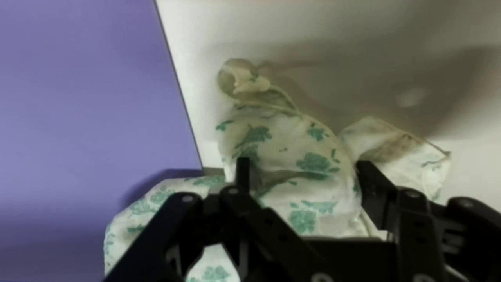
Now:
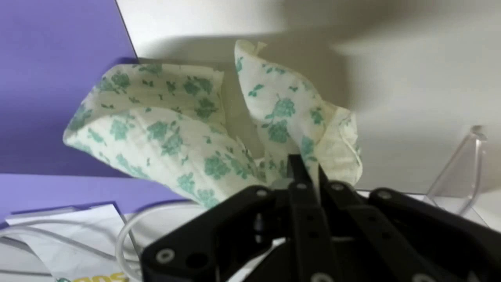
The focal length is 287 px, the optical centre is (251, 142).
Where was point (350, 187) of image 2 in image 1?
on the gripper
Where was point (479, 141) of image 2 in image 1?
out of view
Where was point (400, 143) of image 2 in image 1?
out of view
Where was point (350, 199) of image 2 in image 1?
on the gripper
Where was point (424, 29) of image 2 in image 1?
out of view
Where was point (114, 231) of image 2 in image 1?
out of view
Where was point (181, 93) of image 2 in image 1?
hidden
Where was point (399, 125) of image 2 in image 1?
out of view
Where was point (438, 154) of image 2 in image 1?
out of view
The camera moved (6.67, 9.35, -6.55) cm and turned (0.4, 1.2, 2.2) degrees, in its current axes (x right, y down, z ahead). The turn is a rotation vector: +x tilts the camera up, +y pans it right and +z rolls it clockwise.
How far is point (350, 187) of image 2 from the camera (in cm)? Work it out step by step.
Same point in image 1: it moves with the camera, so can't triangulate
Depth ≈ 12.9 cm
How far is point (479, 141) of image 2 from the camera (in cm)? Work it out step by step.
Same point in image 1: out of view, so can't triangulate
Depth ≈ 31.8 cm
